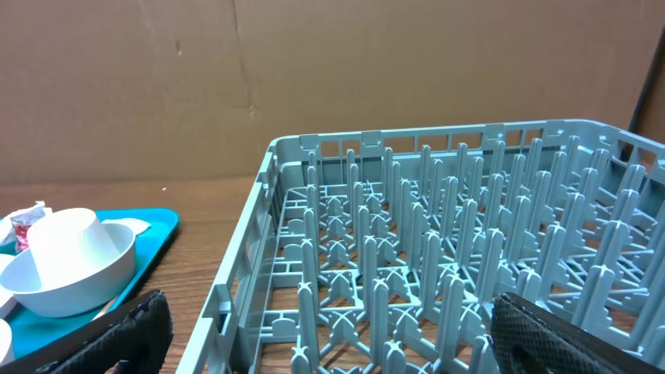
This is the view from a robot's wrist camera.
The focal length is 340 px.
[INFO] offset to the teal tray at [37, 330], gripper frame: Left 28.5 centimetres, down 19.2 centimetres, forward 16.3 centimetres
